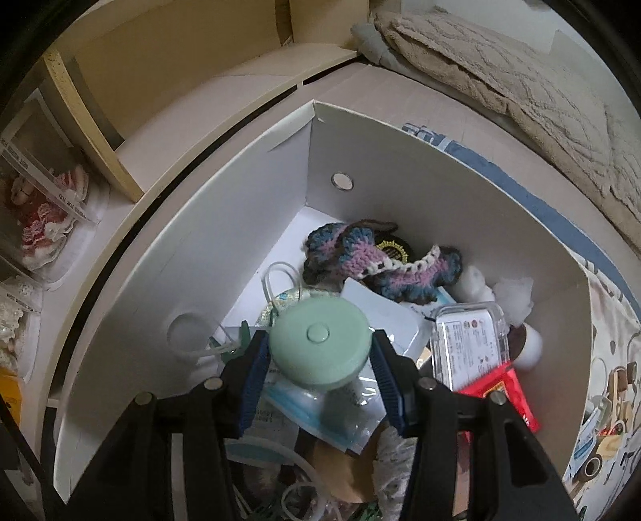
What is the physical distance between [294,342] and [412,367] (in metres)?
0.05

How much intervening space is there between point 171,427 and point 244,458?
7.6 cm

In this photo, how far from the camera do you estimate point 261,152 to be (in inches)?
4.92

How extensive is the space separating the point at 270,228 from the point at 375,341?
0.13 m

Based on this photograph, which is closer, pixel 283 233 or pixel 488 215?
pixel 488 215

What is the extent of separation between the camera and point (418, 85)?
42.9 cm

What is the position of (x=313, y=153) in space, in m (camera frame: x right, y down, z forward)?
(-0.004, -0.096, 0.178)

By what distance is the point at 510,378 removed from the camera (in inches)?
5.08

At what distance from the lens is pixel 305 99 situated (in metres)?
0.37

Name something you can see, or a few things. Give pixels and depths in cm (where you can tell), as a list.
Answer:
- round mint-green case (318,349): 10.1 cm
- label (468,345): 14.9 cm
- white box (400,168): 16.1 cm
- red packet (518,395)
- bagged blue face mask (304,405): 12.9 cm

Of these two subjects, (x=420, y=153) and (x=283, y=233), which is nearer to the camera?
(x=420, y=153)

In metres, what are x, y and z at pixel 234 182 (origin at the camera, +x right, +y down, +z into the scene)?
(-0.044, -0.049, 0.118)

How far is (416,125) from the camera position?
345mm

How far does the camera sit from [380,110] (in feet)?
1.19

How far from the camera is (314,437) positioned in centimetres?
12.3

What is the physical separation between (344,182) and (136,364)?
0.650 ft

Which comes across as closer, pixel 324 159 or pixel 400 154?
pixel 400 154

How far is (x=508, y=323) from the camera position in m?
0.16
